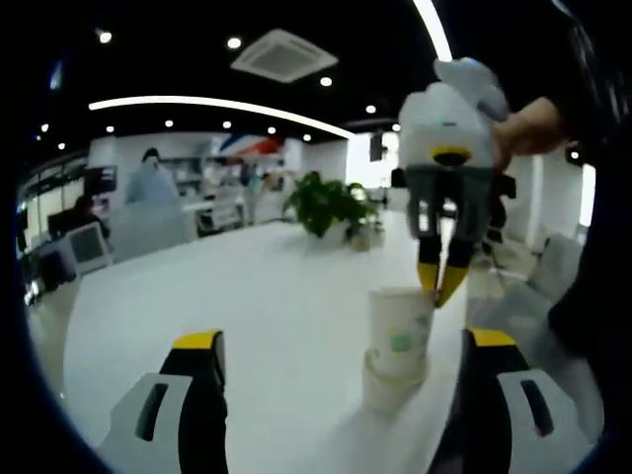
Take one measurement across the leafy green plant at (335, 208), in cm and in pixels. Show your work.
Real size ≈ 30.9 cm
Edge pixels: (295, 188), (363, 222)
Apparent size = √((363 − 295)² + (222 − 188)²) = 76 px
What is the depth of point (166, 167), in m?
3.237
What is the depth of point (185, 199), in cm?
376.4
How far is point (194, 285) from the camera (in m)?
0.503
